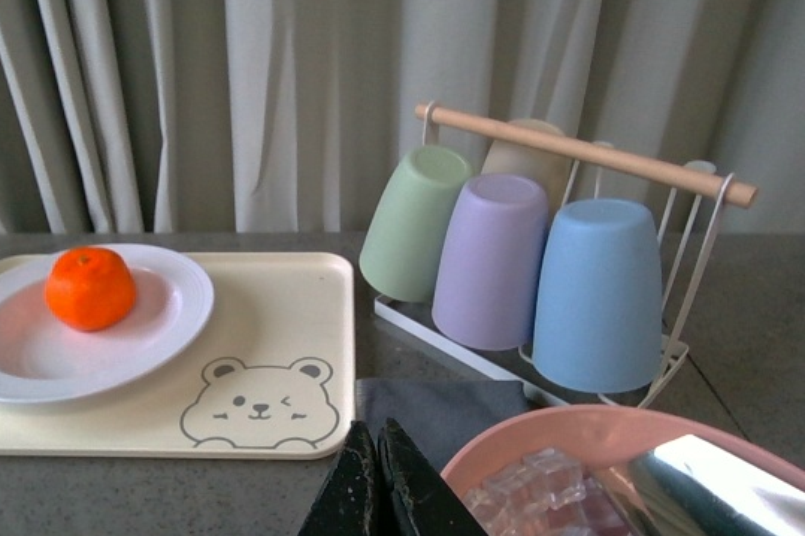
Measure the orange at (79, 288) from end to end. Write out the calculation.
True span ~ 7.2 cm
Edge pixels: (45, 288), (135, 288)
Span in pixels = 135 - 45 = 90 px
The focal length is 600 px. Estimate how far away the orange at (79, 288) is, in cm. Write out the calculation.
Depth = focal length * true span / span in pixels = 600 * 7.2 / 90 = 48.0 cm
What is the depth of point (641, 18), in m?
0.54
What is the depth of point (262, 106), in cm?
59.0
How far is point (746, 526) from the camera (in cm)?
26.6
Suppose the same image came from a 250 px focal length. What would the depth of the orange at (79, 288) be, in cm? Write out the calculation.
Depth = focal length * true span / span in pixels = 250 * 7.2 / 90 = 20.0 cm
